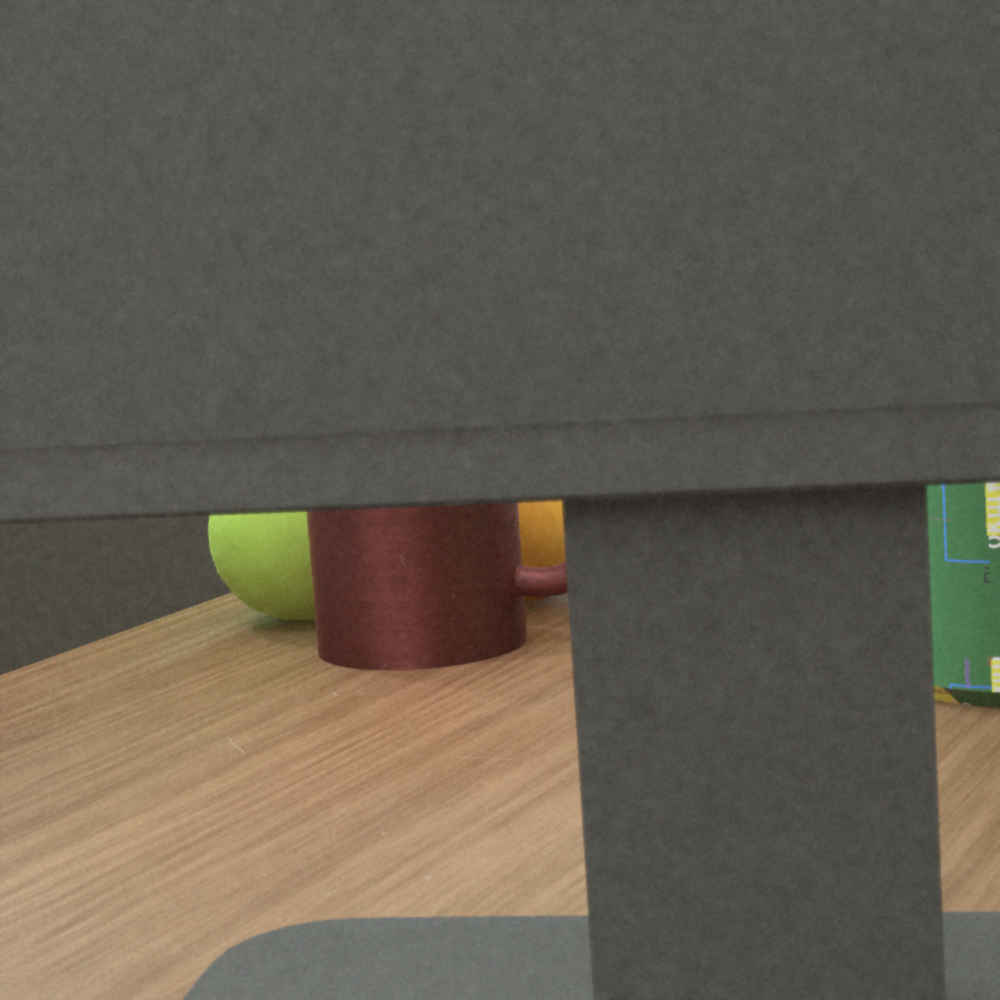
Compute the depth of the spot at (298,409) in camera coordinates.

About 32.0 cm.

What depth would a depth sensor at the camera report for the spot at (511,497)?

About 31.8 cm.

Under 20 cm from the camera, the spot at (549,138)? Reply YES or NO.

NO.

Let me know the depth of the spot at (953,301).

About 30.3 cm.

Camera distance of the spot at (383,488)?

About 32.1 cm.

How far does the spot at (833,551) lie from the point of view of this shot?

About 32.1 cm.

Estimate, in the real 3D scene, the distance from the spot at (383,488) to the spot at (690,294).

About 5.5 cm.

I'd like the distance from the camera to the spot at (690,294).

About 30.8 cm.

